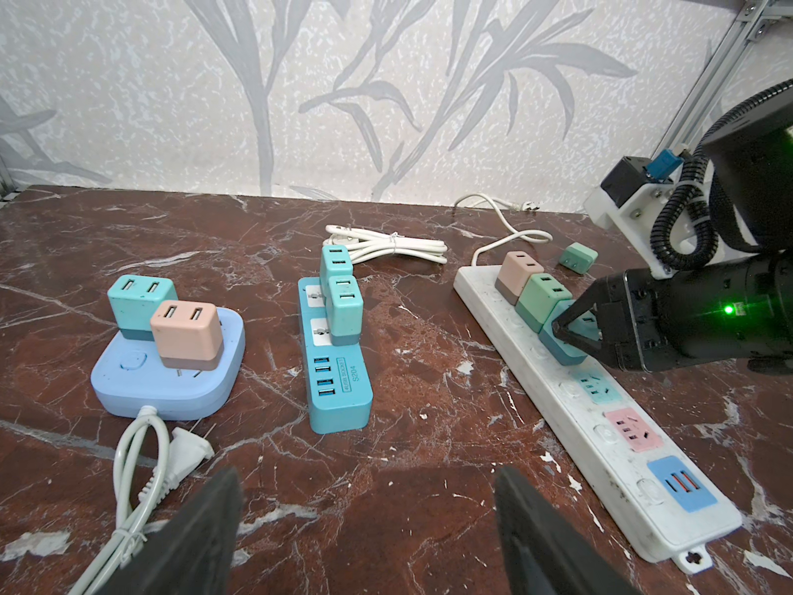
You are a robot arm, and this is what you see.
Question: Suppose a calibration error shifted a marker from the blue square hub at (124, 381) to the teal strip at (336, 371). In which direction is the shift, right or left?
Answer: Right.

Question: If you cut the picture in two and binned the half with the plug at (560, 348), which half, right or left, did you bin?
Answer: Right.

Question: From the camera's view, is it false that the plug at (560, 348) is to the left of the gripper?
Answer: Yes.

